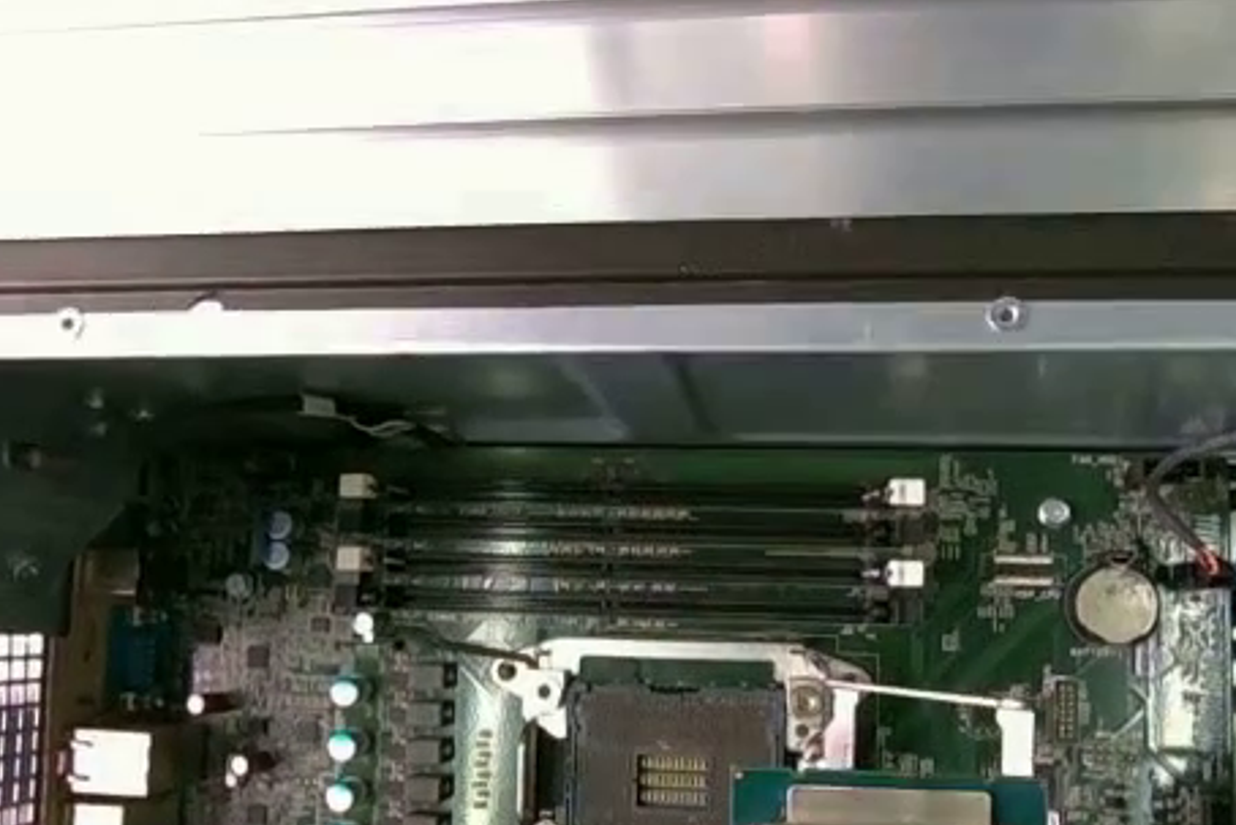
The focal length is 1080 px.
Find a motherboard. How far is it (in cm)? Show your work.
Position in the image: (485, 679)
Opposite edges: (184, 791), (1227, 682)
Size in the image = sqrt((1227 - 184)^2 + (791 - 682)^2) = 1049 px
Real size ≈ 27.6 cm
Depth = focal length * real size / size in the image = 1080 * 27.6 / 1049 = 28.4 cm
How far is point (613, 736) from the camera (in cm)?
28.2
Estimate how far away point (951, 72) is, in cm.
29.9
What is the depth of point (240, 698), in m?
0.303
